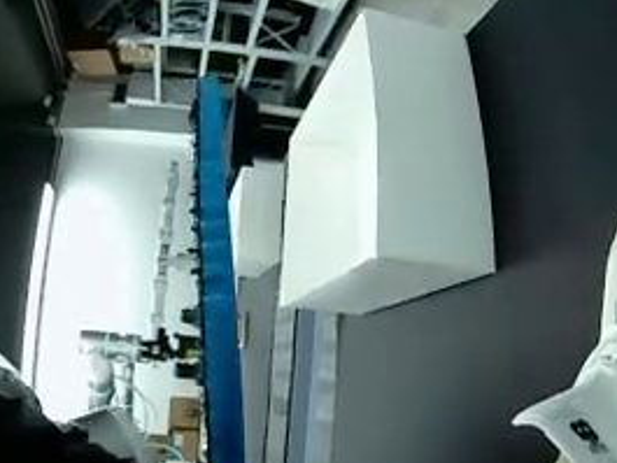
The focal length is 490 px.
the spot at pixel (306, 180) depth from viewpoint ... 0.72 meters.
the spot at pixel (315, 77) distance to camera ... 4.17 meters.
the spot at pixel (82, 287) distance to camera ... 4.29 meters.
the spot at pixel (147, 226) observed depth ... 4.54 meters.
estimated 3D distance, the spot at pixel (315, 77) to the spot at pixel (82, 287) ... 2.90 meters.
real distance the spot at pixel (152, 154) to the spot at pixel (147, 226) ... 0.77 meters.
